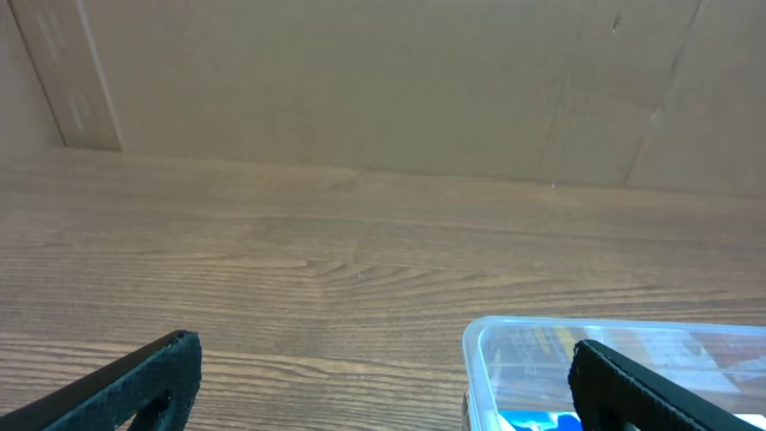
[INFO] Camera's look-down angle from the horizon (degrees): 30 degrees
